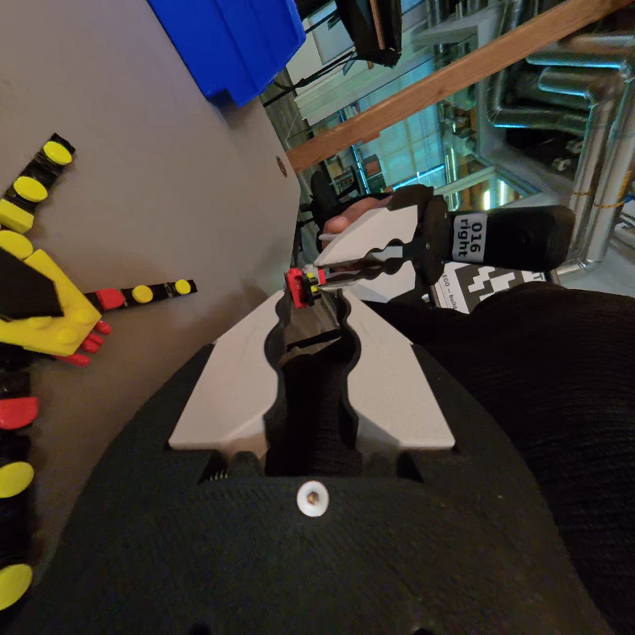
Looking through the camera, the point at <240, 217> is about 25 centimeters away.
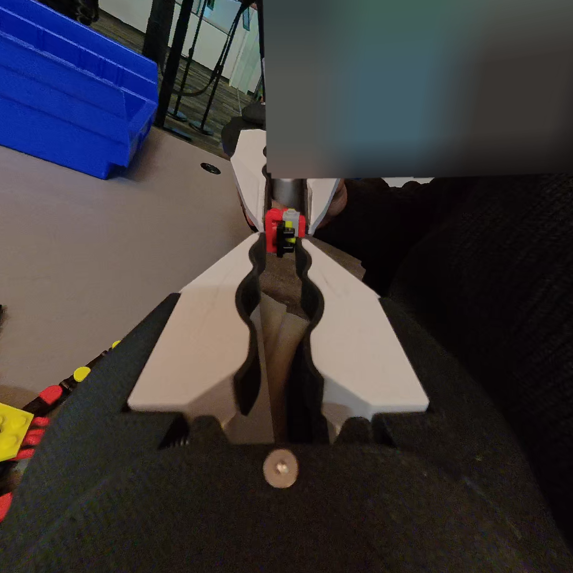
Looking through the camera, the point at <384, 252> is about 39 centimeters away.
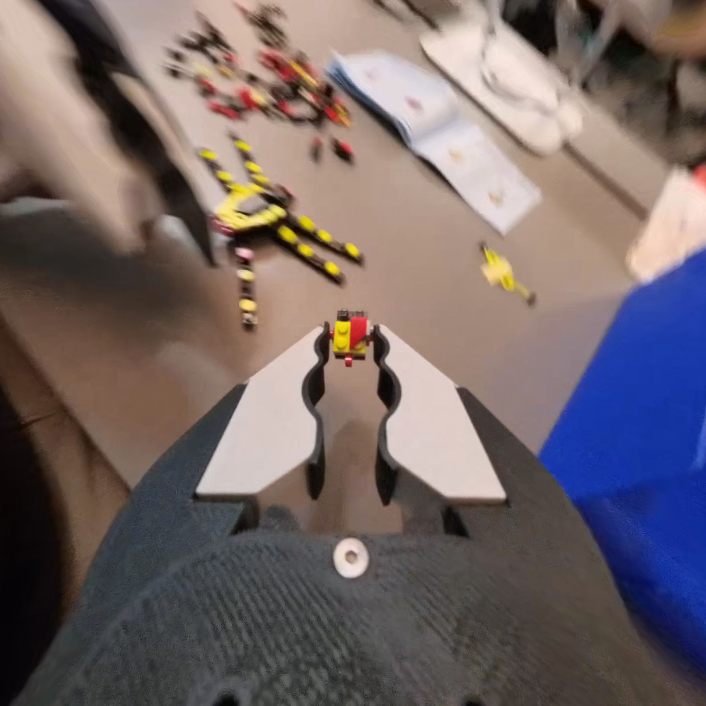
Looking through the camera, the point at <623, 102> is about 233 centimeters away.
